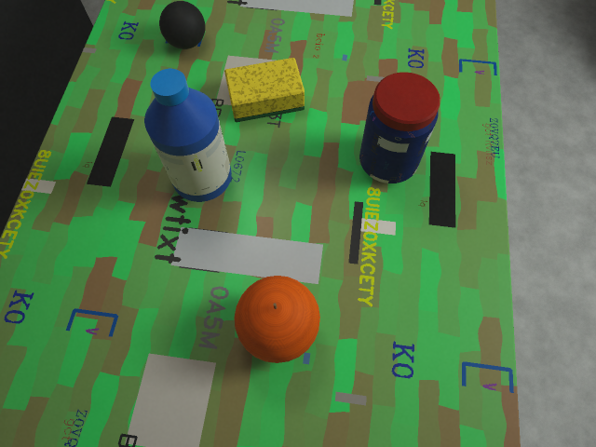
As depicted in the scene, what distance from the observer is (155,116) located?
0.43 meters

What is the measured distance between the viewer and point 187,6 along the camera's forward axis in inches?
23.19

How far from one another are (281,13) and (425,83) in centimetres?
28.9

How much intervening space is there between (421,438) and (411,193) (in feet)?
0.82

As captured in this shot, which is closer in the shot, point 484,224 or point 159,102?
point 159,102

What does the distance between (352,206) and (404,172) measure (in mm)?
66

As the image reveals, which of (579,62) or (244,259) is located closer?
(244,259)

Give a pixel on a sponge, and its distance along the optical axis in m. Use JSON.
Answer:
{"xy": [264, 89], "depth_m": 0.557}

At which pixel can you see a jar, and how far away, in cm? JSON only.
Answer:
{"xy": [399, 127], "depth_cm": 44.8}

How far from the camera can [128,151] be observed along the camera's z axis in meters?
0.56

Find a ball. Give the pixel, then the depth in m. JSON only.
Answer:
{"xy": [182, 24], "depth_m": 0.584}

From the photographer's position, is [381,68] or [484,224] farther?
[381,68]

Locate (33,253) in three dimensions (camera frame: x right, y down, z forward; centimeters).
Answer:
(-27.9, 3.2, 50.8)

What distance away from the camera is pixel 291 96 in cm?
55.8

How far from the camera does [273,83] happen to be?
0.56m

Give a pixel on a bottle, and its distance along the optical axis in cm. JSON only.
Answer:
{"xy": [187, 137], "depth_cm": 43.4}

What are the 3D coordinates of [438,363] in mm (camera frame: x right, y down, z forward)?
(133, 133, 456)

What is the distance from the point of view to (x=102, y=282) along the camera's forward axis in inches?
19.41

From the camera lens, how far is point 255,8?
2.173 ft

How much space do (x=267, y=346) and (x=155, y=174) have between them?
0.835ft

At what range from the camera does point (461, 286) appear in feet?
1.60
